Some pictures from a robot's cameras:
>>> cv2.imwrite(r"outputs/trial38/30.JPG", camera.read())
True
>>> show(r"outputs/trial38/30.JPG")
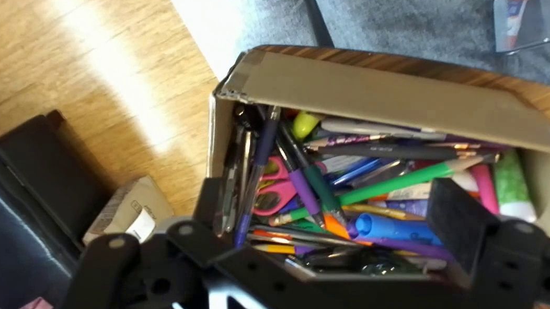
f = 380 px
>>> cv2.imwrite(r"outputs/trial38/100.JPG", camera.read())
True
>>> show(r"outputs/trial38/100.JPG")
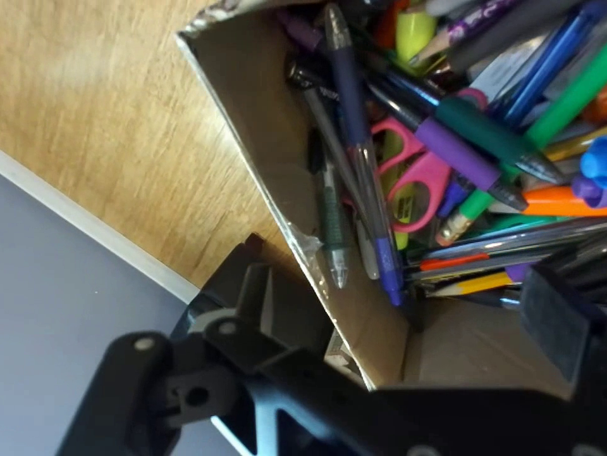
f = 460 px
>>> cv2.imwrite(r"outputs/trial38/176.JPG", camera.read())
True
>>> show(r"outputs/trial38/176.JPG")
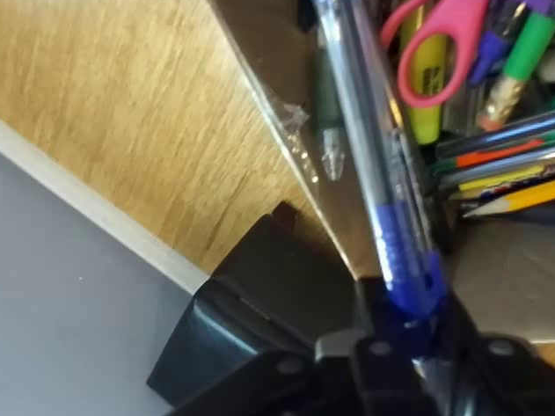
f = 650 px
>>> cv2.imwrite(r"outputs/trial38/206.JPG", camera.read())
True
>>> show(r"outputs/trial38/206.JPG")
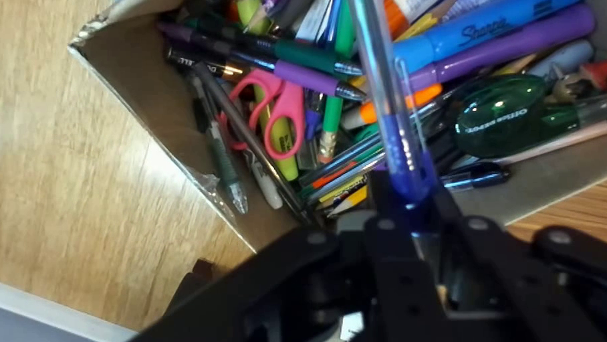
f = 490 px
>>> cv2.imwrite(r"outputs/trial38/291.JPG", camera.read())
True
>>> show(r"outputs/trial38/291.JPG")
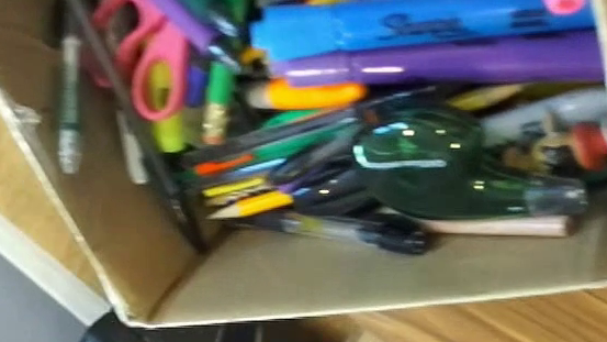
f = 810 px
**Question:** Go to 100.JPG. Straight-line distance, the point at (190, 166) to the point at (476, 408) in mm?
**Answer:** 1587 millimetres

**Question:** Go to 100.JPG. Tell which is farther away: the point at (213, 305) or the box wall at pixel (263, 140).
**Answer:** the point at (213, 305)

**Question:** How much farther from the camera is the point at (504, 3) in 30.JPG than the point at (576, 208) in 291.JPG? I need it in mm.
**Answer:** 450 millimetres

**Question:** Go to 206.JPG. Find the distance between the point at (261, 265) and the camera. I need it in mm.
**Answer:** 111 millimetres

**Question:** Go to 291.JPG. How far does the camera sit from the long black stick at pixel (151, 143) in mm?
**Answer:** 368 millimetres

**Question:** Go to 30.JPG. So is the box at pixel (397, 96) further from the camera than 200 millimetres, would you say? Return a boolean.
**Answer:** true

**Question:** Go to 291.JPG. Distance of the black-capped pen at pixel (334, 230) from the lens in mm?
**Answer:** 343 millimetres

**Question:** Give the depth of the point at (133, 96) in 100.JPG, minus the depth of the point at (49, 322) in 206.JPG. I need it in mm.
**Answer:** -247 millimetres

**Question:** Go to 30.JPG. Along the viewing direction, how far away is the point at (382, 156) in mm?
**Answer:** 289 millimetres

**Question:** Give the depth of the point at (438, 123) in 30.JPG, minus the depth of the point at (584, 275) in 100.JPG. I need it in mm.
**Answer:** 33 millimetres

